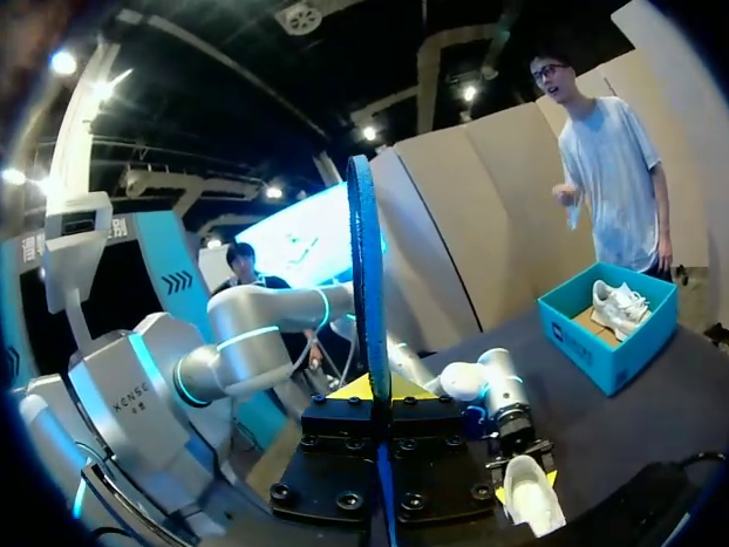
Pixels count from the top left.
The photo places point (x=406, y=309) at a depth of 2.17 metres.
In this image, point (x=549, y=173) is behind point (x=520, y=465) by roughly 1.33 metres.
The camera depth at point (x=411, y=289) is 2.06 metres.
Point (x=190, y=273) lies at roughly 2.19 metres from the camera.
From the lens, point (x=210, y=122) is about 2.38 metres away.
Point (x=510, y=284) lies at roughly 1.79 metres from the camera.
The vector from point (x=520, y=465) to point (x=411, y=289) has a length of 1.83 metres.
